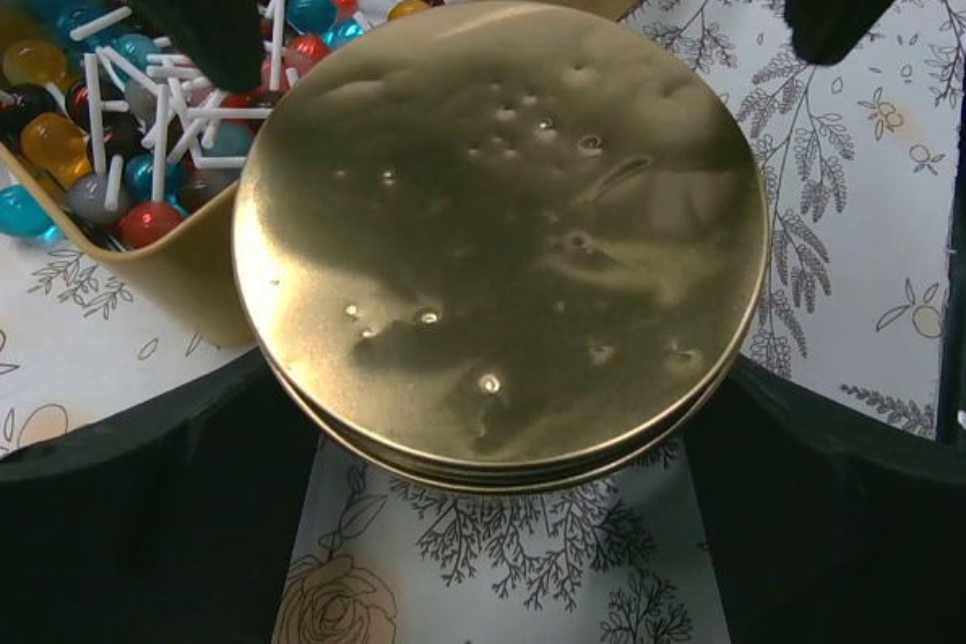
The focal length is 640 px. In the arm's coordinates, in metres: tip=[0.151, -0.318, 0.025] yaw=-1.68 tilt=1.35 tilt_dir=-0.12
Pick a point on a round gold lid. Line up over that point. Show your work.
Round gold lid: at (500, 237)
Going straight down, the gripper lands at: (500, 337)
Offset right in the picture: about -0.001 m
Offset up in the picture: about -0.007 m (measured parallel to the ground, though from here the point appears above the landing spot)
Picture right, in the arm's axes = (cos(yaw), sin(yaw)) = (cos(-1.68), sin(-1.68)) = (-0.109, -0.994)
Picture up, in the arm's axes = (-sin(yaw), cos(yaw)) = (0.994, -0.109)
Move = offset right * picture right + offset up * picture up = -0.001 * (-0.109, -0.994) + (-0.007) * (0.994, -0.109) = (-0.007, 0.002) m
Target = tip + move = (0.151, -0.318) + (-0.007, 0.002) = (0.144, -0.316) m
Distance to move = sqrt((-0.007)^2 + 0.002^2) = 0.007 m
Lined up already (within 0.02 m)? 0.007 < 0.02, so yes
